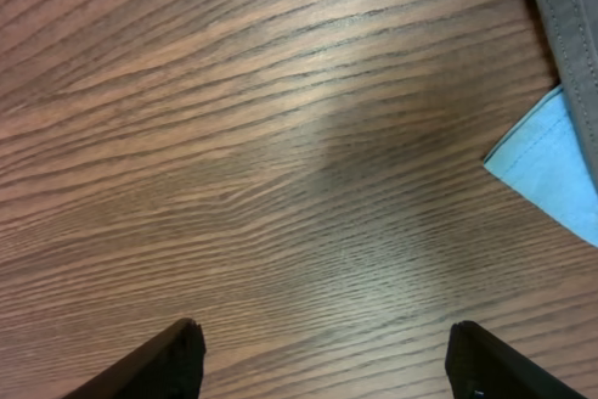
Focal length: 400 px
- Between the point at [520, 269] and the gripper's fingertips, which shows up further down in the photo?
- In the photo, the gripper's fingertips appear further down.
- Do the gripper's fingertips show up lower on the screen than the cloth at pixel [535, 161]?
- Yes.
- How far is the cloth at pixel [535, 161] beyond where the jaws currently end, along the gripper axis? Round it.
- The forward distance from the fingertips along the gripper's pointing direction to the cloth at pixel [535, 161] is 9 cm.
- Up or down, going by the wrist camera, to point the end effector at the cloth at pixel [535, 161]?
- For the jaws to point directly at the cloth at pixel [535, 161], the camera frame direction is up.
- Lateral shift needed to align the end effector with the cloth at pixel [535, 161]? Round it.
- The lateral shift required before the jaws line up with the cloth at pixel [535, 161] is 9 cm to the right.
